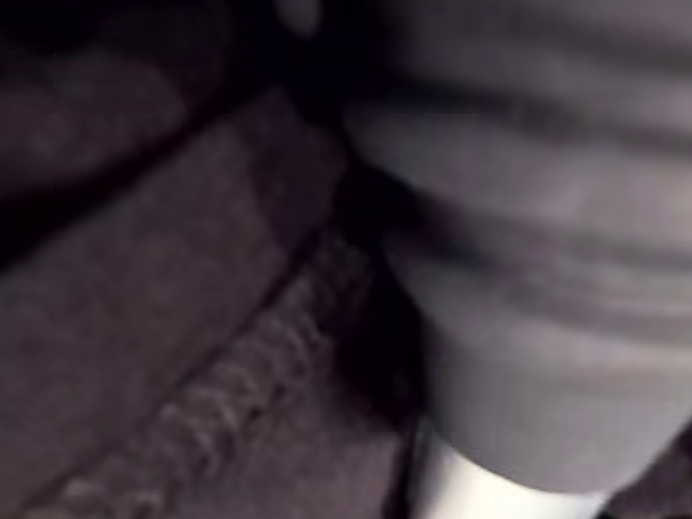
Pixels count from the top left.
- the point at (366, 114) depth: 6.4 cm
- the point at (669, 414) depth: 6.3 cm
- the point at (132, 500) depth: 6.3 cm
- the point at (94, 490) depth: 6.2 cm
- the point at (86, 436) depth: 6.1 cm
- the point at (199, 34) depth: 6.4 cm
